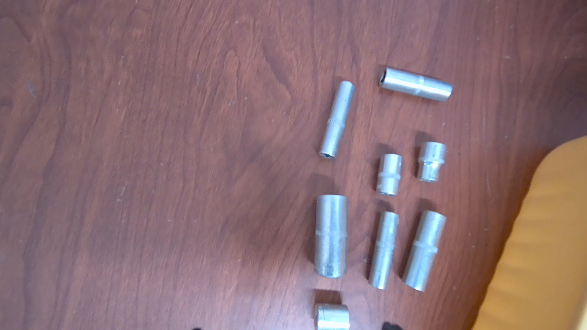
Planning a pinch grasp on the grey metal socket at (330, 220): how wide is it? Roughly is fine. Spell it out. two centimetres
Say the depth of the long silver socket at (424, 249). Roughly is fine. Spell it out. sixteen centimetres
